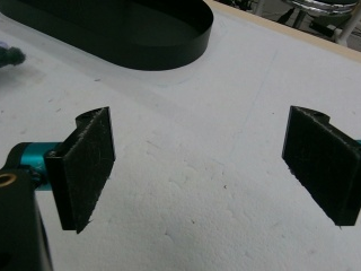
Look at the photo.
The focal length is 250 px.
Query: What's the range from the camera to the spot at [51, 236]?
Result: ~14.8 cm
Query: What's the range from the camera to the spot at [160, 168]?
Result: ~18.7 cm
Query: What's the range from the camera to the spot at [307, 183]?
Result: ~9.5 cm
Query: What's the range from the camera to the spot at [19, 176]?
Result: ~6.7 cm
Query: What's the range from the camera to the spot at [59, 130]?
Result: ~19.8 cm
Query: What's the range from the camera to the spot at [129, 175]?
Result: ~18.0 cm
